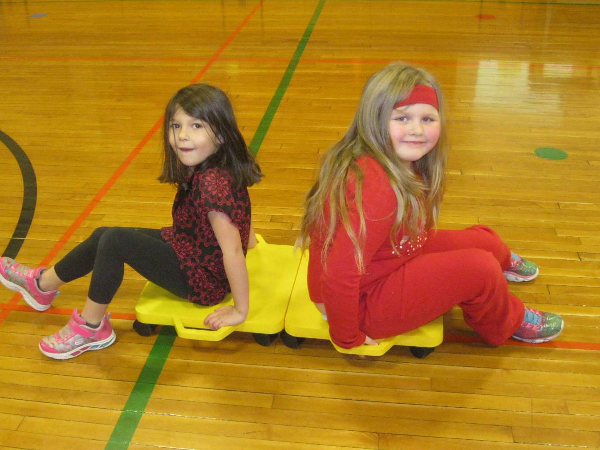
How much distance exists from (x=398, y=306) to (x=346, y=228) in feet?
0.98

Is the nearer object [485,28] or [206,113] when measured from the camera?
[206,113]

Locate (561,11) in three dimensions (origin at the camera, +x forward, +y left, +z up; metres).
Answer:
(5.90, -2.36, 1.92)

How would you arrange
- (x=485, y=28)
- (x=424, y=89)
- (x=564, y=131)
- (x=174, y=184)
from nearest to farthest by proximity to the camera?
(x=424, y=89) < (x=174, y=184) < (x=564, y=131) < (x=485, y=28)

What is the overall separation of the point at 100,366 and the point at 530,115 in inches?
109

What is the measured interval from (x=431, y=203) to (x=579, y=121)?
2.19 m

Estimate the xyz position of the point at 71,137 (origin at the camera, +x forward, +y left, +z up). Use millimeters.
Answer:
(3522, 1230, 472)

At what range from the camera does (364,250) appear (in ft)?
5.31

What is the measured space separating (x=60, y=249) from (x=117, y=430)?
999mm

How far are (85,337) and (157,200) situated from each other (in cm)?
100

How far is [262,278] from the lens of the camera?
6.94ft

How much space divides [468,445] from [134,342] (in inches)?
39.8

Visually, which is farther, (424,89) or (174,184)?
(174,184)

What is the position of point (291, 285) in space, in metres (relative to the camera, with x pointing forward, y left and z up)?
(2.08, 0.03, -0.19)

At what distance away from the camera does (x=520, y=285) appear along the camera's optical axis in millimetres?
2224

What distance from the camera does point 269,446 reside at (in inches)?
64.7

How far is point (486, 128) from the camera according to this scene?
11.6 feet

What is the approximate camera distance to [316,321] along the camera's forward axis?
1.91 metres

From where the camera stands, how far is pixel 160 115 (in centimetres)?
378

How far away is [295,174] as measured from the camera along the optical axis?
3.05 meters

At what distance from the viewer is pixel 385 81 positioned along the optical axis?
1.61 meters

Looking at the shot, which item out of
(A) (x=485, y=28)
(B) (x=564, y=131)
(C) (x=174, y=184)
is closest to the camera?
(C) (x=174, y=184)

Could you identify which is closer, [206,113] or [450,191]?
[206,113]
